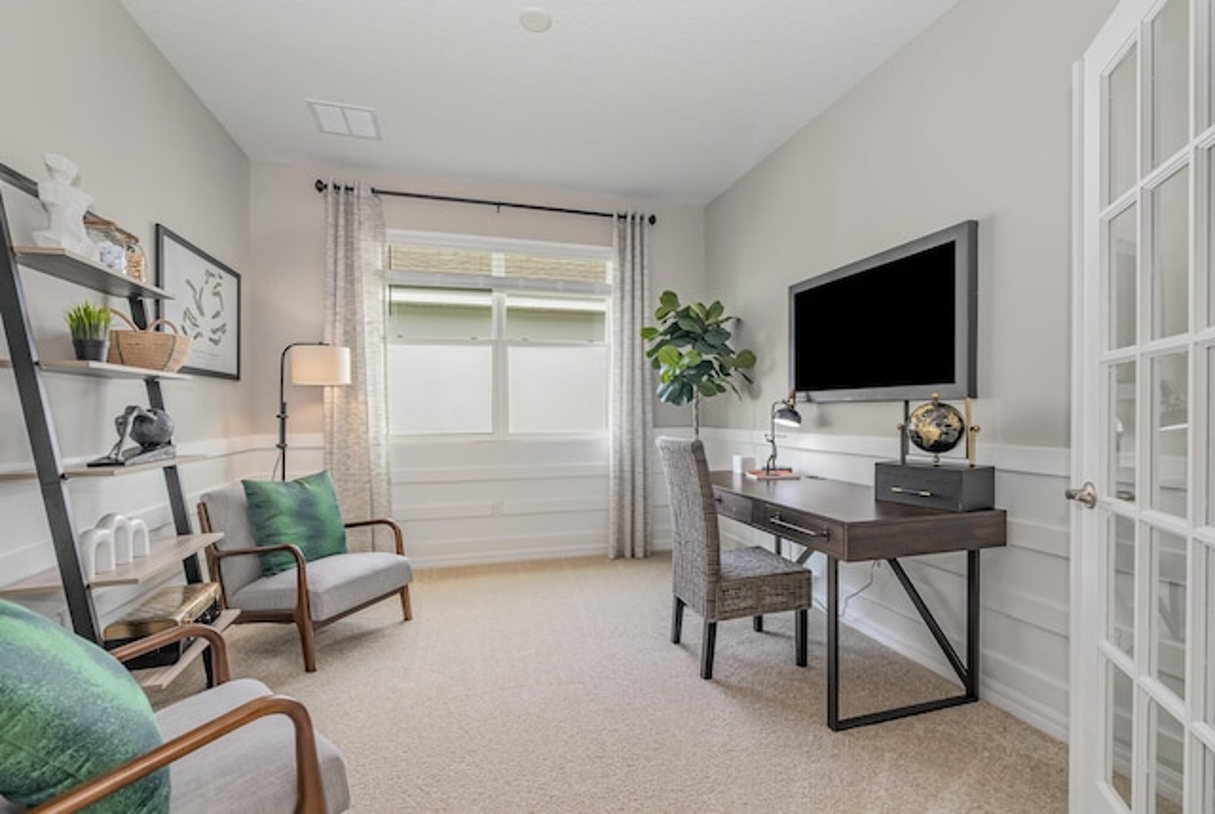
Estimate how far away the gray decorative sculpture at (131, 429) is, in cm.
204.3
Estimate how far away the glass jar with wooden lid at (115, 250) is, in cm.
195.1
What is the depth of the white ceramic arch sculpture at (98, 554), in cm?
179.3
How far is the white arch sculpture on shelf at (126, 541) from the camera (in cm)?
192.6
